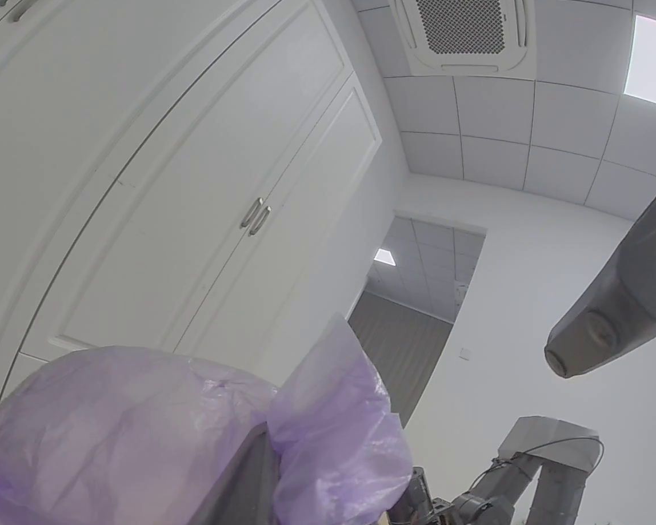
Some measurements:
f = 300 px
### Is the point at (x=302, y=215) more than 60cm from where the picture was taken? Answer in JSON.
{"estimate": true}

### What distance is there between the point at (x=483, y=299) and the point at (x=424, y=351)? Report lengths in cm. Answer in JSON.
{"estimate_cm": 457.9}

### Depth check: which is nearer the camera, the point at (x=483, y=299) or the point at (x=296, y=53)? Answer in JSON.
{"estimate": "point at (x=296, y=53)"}

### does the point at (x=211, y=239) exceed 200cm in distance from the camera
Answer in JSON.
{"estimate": false}

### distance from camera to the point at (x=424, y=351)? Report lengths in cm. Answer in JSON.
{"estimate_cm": 647.9}

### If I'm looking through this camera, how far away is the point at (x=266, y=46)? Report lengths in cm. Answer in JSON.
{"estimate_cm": 72.5}

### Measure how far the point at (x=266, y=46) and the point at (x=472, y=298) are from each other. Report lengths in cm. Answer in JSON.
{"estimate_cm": 230.6}

